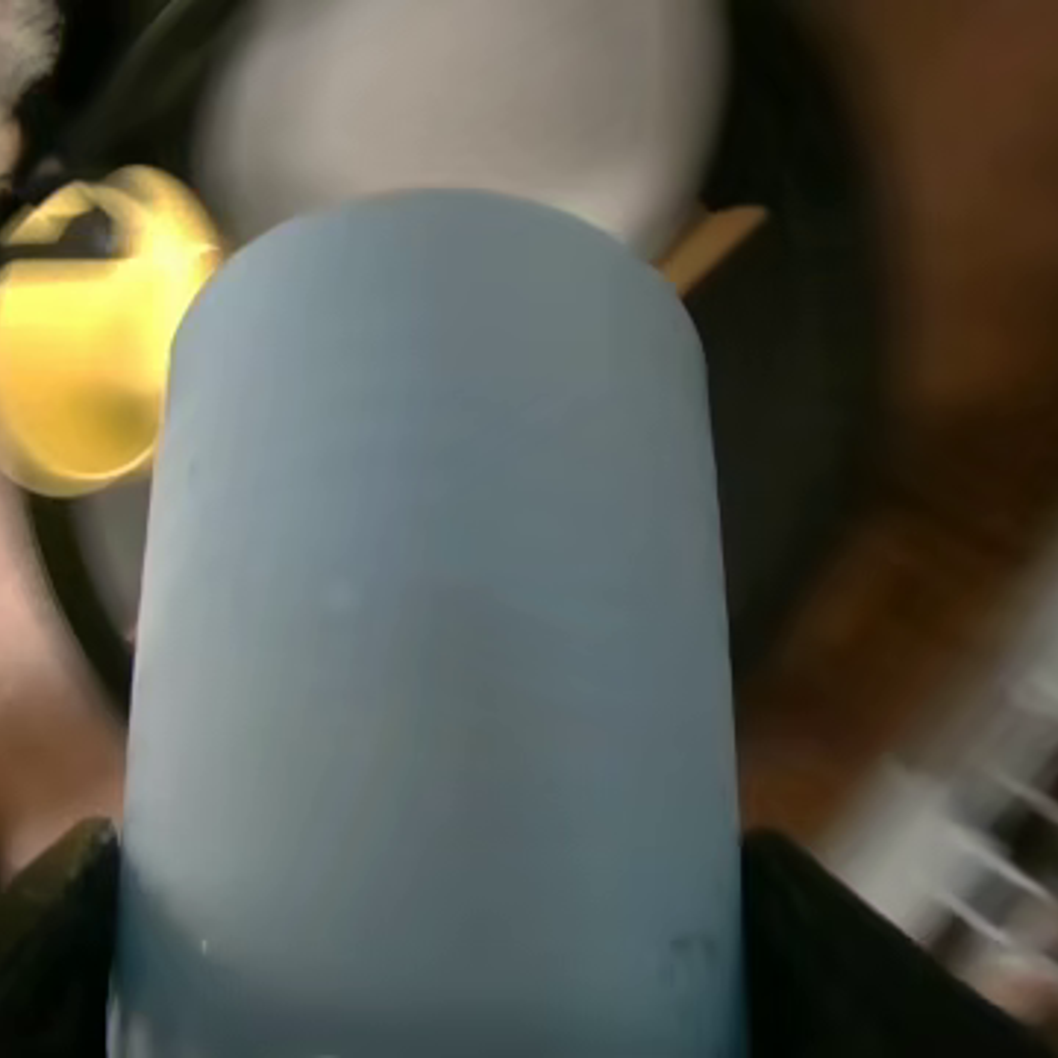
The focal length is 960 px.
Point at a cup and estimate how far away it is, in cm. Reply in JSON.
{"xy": [421, 589], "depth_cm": 8.0}
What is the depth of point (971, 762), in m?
0.26
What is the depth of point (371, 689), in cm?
7.8
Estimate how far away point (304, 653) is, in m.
0.08
